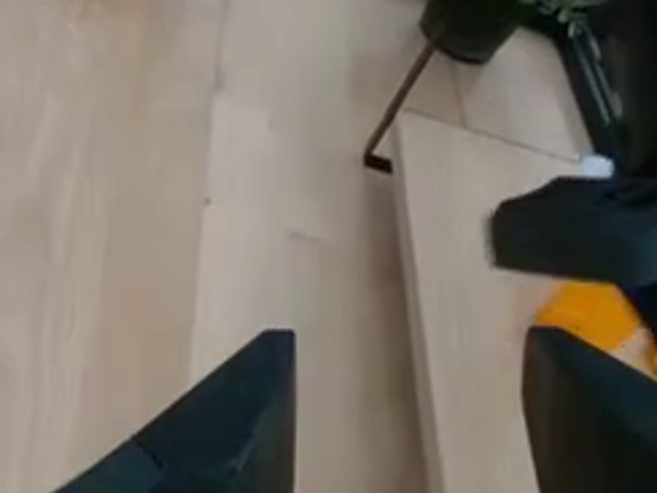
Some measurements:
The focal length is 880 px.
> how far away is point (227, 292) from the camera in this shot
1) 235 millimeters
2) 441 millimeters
2
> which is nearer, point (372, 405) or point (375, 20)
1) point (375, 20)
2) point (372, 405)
2
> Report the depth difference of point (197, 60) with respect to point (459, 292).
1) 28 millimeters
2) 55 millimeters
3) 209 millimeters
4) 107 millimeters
4
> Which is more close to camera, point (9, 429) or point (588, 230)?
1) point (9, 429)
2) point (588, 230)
2
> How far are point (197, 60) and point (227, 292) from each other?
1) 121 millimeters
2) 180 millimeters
2
